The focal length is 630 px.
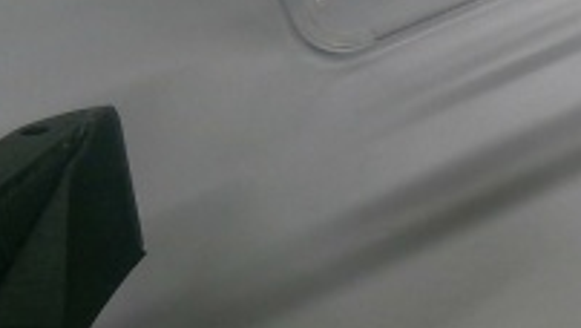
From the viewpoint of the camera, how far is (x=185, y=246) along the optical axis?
11.4 centimetres

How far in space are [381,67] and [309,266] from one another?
0.039 metres

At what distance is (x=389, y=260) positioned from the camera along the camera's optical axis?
0.114m

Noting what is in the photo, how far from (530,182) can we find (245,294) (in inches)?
2.24

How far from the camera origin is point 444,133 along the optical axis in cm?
11.5

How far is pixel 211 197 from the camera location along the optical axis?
0.115 meters

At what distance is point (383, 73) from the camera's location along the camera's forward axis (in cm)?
11.6

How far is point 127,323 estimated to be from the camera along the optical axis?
114mm

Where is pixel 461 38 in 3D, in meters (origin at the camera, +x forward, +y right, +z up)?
(0.117, 0.033, 0.024)

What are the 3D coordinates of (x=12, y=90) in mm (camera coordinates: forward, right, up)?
(118, -46, 12)

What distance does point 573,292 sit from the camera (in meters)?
0.113

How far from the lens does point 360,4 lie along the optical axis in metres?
0.118

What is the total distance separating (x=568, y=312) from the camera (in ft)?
0.370

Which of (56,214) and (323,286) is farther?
(323,286)

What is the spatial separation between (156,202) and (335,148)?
0.106ft

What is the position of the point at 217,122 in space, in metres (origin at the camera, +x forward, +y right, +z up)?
(0.116, -0.012, 0.007)

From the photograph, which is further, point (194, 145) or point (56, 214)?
point (194, 145)

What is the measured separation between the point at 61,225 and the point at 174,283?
0.129 feet

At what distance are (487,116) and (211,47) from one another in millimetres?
53

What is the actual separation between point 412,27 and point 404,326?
0.056 metres

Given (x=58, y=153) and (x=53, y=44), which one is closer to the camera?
(x=58, y=153)
